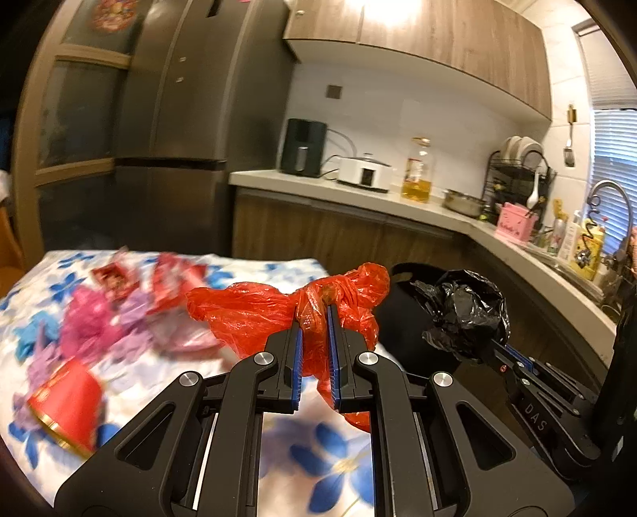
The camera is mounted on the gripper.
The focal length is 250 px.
Prompt: Estimate how far from the lens pixel [430, 138] is. I need it in cm.
Response: 122.6

Prompt: How far off is pixel [281, 362] from whoever took this picture, in cm?
Response: 7.9

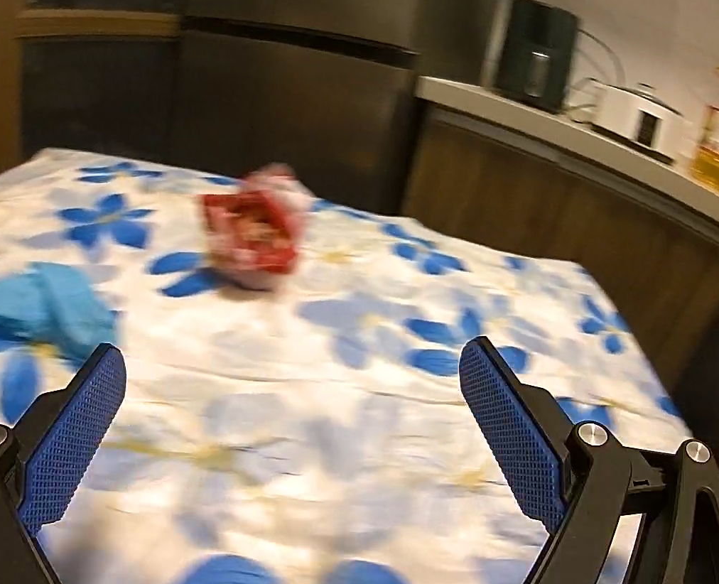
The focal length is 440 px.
Prompt: Estimate how far from the lens pixel [136, 151] is. I need it in cm.
Response: 117.1

Prompt: How far off is pixel [89, 216] from whoever took this picture, in cm?
Response: 33.0

